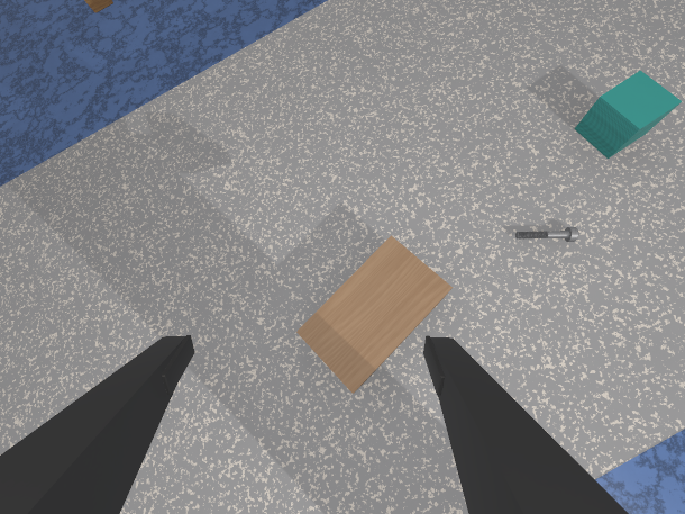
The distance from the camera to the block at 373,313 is twenty-three centimetres.
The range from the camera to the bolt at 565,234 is twenty-six centimetres.
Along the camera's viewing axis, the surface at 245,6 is one hundred twenty-nine centimetres out.
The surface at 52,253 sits thirty-three centimetres from the camera.
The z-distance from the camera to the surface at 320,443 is twenty-five centimetres.
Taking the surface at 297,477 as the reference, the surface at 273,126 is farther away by ten centimetres.
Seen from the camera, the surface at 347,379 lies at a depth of twenty-two centimetres.
